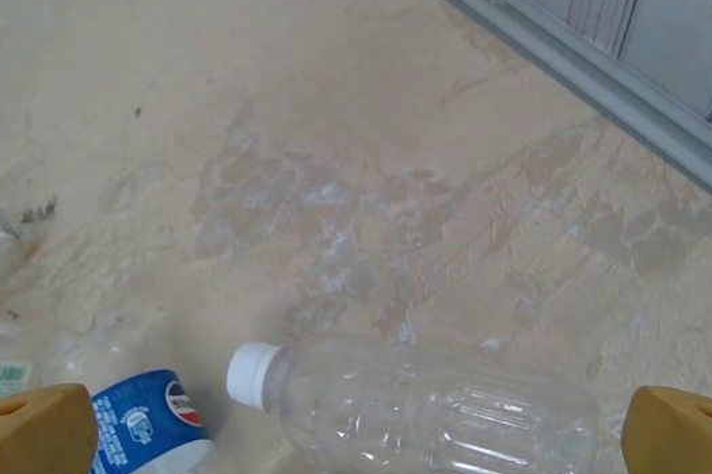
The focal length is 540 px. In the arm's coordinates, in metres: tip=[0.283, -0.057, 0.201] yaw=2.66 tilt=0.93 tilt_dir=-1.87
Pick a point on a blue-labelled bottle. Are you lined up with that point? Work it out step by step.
Blue-labelled bottle: at (141, 432)
Going straight down, the gripper lands at: (438, 443)
Error right in the picture ≈ -0.134 m
Error up in the picture ≈ 0.004 m
Picture right, in the arm's axes = (cos(yaw), sin(yaw)) = (cos(2.66), sin(2.66)) = (-0.886, 0.463)
Picture up, in the arm's axes = (-sin(yaw), cos(yaw)) = (-0.463, -0.886)
Move = error right × picture right + error up × picture up = -0.134 × (-0.886, 0.463) + 0.004 × (-0.463, -0.886) = (0.117, -0.066) m
New position = tip + move = (0.283, -0.057) + (0.117, -0.066) = (0.400, -0.123) m
Length of the move = √(0.117² + (-0.066)²) = 0.134 m
Lined up (within 0.02 m)? 0.134 ≥ 0.02, so no
